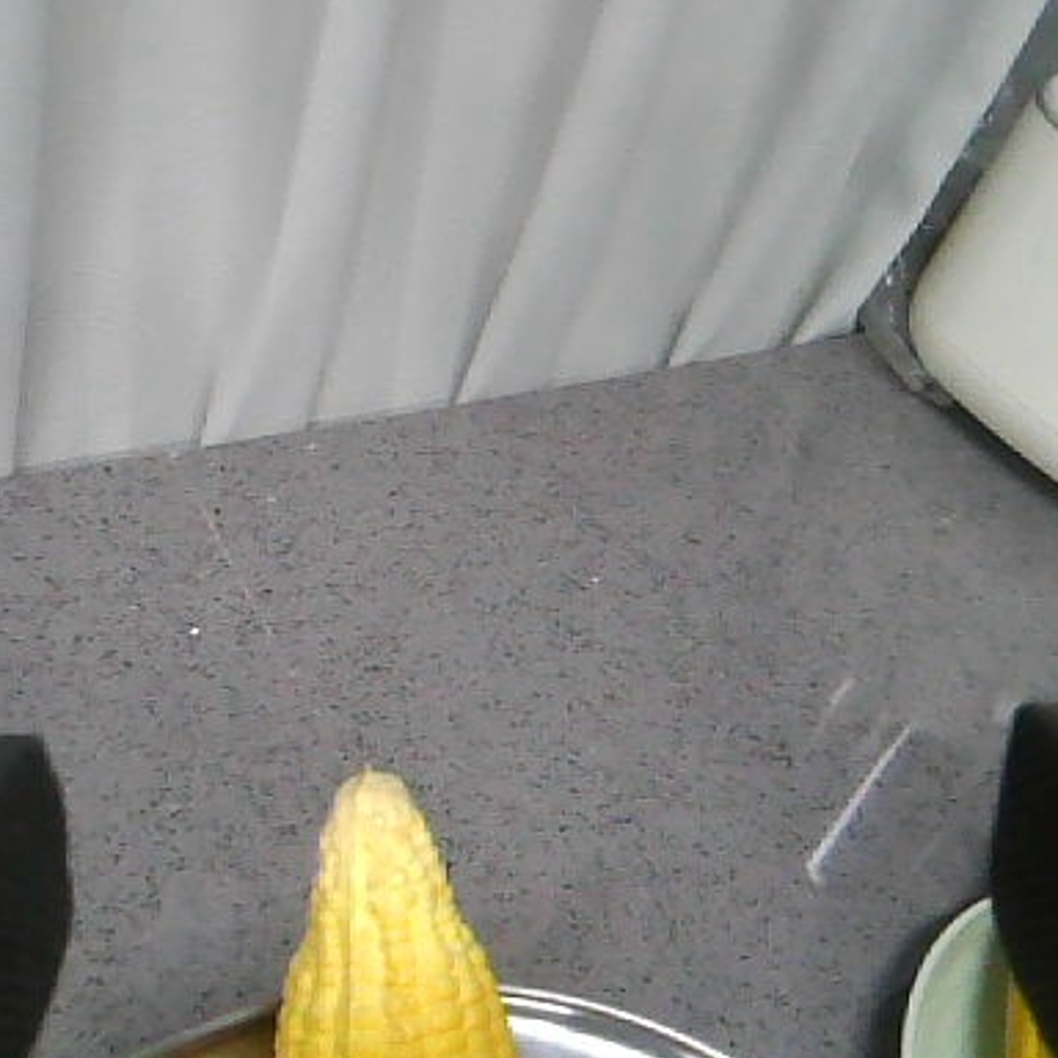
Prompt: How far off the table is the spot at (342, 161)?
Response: 13.5 centimetres

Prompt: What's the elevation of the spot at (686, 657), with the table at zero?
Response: 0.0 centimetres

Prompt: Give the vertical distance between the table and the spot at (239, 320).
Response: 6.0 centimetres

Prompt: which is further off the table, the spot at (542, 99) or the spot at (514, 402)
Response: The spot at (542, 99)

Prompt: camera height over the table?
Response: 37.8 centimetres

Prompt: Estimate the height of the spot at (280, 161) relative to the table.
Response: 13.1 centimetres

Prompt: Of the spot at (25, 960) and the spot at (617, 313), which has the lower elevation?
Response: The spot at (617, 313)

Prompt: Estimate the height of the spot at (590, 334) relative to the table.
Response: 2.1 centimetres

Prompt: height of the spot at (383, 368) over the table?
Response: 1.6 centimetres

